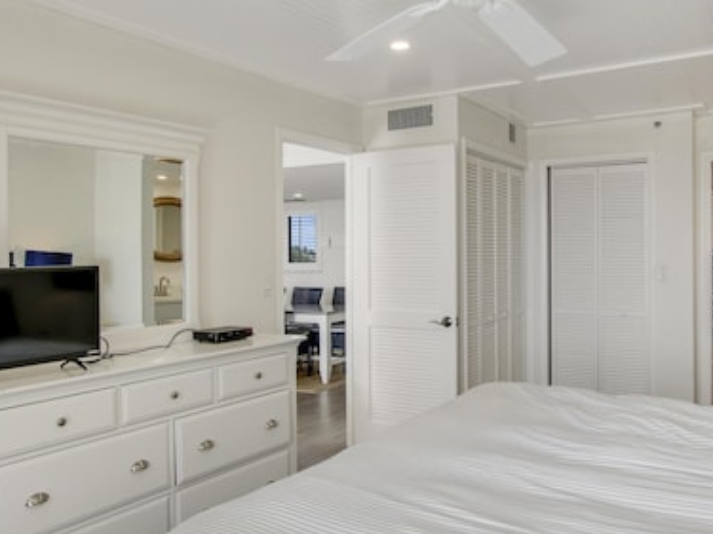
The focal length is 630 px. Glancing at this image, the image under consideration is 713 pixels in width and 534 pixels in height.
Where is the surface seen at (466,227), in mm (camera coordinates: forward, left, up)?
(4327, -765, 274)

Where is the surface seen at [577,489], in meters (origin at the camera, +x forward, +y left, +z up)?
(1.69, -0.60, -0.61)

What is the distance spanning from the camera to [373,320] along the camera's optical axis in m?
4.44

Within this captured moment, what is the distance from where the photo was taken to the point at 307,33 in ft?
10.0

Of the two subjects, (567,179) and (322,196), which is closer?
(567,179)

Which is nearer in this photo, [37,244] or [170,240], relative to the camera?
[37,244]

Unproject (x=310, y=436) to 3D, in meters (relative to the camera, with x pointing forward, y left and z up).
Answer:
(4.88, 0.34, -1.30)

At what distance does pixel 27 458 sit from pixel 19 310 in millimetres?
542

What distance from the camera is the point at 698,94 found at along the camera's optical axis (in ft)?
13.7

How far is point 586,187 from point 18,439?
4469 millimetres

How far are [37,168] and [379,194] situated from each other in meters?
2.25

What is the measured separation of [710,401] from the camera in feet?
15.7

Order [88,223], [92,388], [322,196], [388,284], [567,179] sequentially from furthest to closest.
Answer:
[322,196]
[567,179]
[388,284]
[88,223]
[92,388]

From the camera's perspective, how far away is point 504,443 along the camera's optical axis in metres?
2.09

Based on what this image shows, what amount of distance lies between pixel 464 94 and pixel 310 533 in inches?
133

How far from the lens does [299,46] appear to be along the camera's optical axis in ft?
10.7

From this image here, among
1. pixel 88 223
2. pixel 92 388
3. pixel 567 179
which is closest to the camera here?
pixel 92 388

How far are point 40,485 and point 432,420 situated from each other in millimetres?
1386

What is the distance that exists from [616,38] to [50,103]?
2.65 meters

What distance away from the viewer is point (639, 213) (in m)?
4.92

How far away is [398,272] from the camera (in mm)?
4327

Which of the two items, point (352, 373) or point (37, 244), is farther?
point (352, 373)

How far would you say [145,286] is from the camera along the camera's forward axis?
10.4ft
